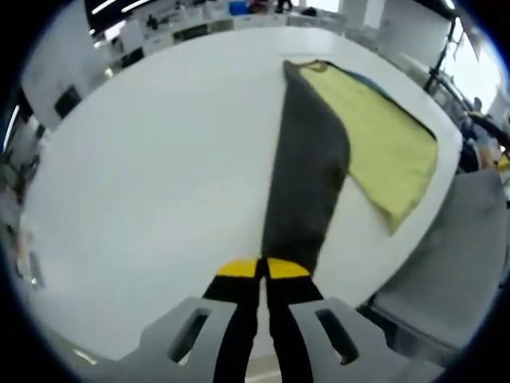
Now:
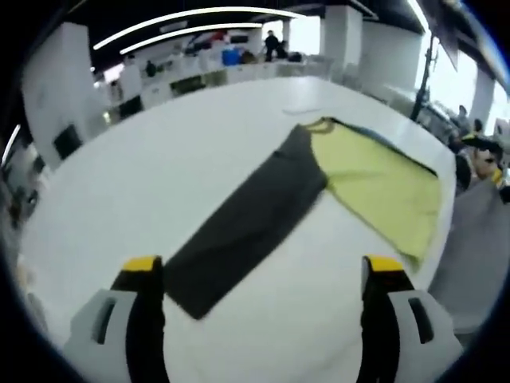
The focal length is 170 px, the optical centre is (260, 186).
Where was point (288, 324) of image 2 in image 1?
[222, 252]
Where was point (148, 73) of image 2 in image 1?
[150, 26]
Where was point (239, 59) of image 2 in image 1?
[247, 9]
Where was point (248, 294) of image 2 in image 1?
[190, 212]
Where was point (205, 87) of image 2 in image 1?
[210, 33]
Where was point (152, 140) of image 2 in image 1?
[143, 84]
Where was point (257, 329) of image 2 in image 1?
[192, 252]
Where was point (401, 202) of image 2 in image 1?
[387, 150]
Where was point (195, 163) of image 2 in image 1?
[174, 97]
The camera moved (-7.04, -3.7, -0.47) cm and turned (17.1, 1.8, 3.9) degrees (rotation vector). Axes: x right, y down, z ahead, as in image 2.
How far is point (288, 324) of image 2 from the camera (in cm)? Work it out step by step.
Same point in image 1: (222, 252)
Lens distortion: too large to triangulate
Depth ≈ 14.4 cm
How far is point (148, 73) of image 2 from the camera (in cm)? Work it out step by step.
Same point in image 1: (150, 26)
Lens distortion: too large to triangulate
Depth ≈ 364.4 cm
